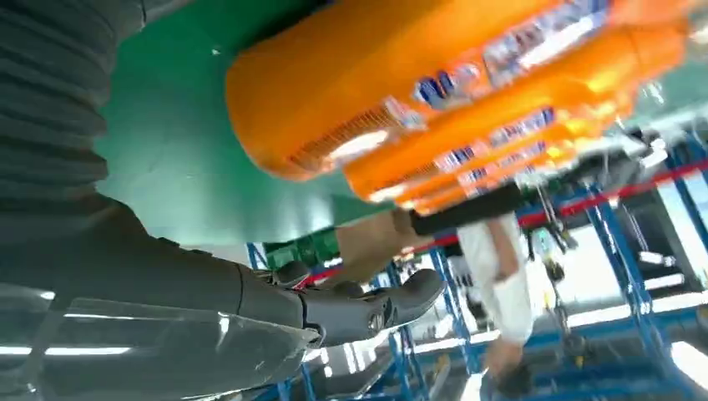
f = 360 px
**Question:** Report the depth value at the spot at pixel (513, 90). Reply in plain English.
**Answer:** 27.0 centimetres from the camera.

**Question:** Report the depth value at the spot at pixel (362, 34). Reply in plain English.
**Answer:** 16.8 centimetres from the camera.

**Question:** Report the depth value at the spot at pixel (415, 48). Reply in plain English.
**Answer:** 16.4 centimetres from the camera.

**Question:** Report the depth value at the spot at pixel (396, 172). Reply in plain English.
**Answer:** 31.6 centimetres from the camera.

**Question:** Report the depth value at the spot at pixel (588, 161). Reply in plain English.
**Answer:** 102.3 centimetres from the camera.

